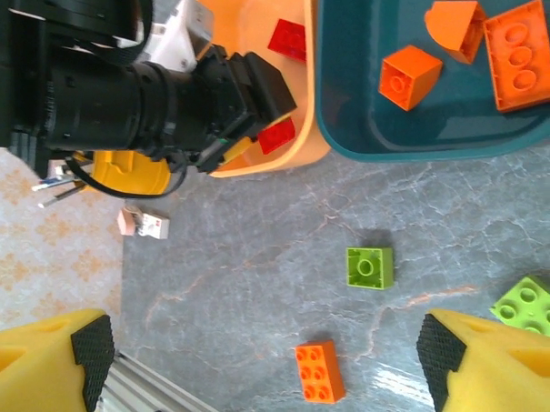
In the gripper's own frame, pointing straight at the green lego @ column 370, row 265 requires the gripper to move down.
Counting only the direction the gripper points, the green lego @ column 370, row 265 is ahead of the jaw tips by 16.7 centimetres.
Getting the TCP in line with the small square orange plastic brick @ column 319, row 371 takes 4.9 centimetres to the right and 20.6 centimetres down.
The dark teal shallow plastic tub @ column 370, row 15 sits 29.9 centimetres from the gripper's fingertips.
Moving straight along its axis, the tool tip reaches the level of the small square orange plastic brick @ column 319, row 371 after 14.2 centimetres.
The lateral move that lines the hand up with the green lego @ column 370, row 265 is 8.7 centimetres to the right.
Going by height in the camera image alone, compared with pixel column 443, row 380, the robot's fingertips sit higher.
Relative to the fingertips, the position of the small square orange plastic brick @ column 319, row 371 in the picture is lower.
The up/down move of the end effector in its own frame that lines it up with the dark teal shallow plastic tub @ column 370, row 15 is 7.6 centimetres up.
